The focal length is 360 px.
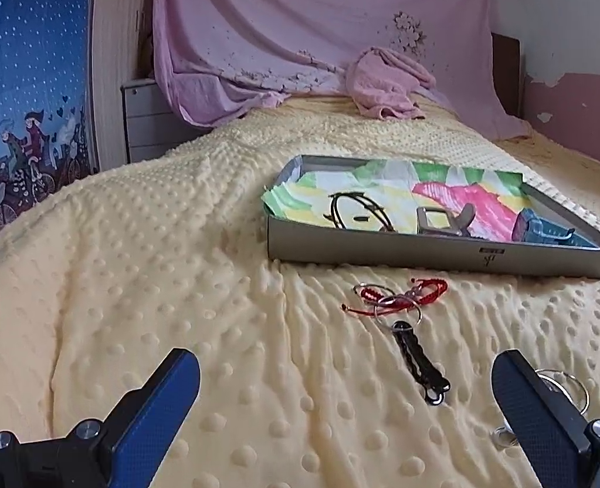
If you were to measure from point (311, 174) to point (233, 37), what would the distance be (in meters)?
1.22

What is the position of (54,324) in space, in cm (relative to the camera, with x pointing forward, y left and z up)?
(18.3, 15.5, -4.8)

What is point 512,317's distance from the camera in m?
0.22

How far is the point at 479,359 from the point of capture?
19.0 centimetres

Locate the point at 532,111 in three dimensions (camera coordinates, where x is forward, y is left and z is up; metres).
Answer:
(1.525, -1.198, 0.714)

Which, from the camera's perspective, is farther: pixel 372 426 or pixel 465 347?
pixel 465 347

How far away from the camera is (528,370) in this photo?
82 mm

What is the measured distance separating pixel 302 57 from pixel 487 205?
1.20 metres

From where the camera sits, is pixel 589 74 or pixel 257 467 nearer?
pixel 257 467

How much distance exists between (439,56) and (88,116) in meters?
1.58

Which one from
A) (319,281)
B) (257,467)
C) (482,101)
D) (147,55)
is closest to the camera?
(257,467)

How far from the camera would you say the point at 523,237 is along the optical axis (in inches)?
11.49

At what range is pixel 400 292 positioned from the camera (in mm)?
243

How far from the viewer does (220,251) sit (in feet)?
0.94

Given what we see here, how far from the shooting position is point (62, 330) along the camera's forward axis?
18.0 cm

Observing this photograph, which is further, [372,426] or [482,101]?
[482,101]

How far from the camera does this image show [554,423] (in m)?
0.06

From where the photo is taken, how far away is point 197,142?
2.495 feet

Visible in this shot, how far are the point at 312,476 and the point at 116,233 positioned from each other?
0.850 feet

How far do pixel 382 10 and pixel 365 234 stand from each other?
5.509ft

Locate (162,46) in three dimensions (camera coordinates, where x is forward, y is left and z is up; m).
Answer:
(1.265, 0.596, 0.812)

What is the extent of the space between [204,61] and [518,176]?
4.117 ft

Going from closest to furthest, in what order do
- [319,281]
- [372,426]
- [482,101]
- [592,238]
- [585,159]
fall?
[372,426]
[319,281]
[592,238]
[585,159]
[482,101]
